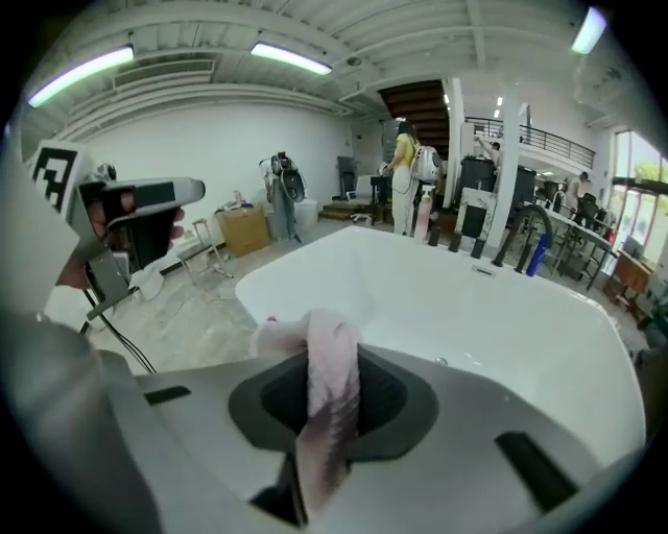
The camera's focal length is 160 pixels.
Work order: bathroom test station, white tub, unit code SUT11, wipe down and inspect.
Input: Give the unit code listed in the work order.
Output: SUT11
Input: Which of pixel x=410, y=277 and pixel x=206, y=312 is the camera farther from?
Output: Pixel x=206, y=312
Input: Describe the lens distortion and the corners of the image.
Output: Fisheye distortion with dark corners
Input: how much further is pixel x=290, y=143 than pixel x=446, y=281 from the cam
Roughly is fine.
Output: 2.08 m
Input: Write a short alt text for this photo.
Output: A gripper holds a pale pink cloth beside a white bathtub in a large workshop-like room.
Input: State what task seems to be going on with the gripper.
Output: Probably wiping a tub with a cloth
